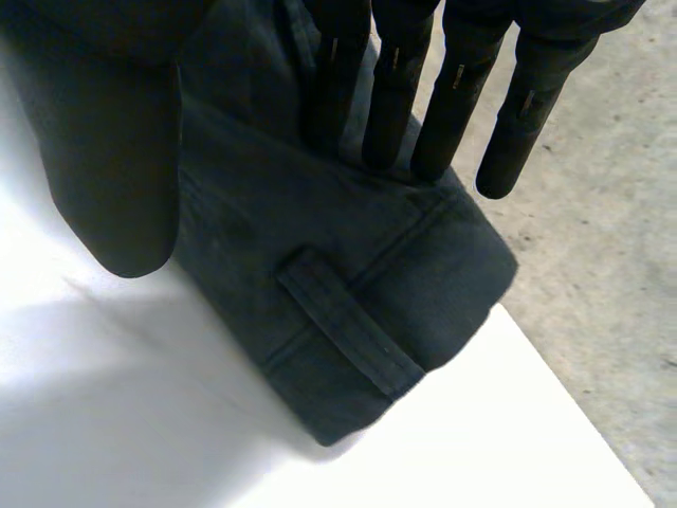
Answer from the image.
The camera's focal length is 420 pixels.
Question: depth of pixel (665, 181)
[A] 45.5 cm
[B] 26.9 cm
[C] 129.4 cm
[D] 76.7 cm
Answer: [A]

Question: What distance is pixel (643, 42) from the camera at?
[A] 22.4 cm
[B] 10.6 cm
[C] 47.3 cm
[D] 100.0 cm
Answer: [C]

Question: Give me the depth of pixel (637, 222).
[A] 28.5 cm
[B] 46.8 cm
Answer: [B]

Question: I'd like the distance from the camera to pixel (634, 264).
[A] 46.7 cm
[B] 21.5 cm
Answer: [A]

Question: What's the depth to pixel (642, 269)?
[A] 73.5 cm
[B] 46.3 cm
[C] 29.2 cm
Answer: [B]

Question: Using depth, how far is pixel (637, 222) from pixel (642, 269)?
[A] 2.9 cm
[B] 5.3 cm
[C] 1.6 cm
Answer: [B]

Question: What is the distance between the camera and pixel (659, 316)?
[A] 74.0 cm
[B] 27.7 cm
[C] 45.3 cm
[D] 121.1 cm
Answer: [C]

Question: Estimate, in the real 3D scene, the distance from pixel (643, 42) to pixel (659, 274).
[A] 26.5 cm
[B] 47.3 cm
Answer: [A]

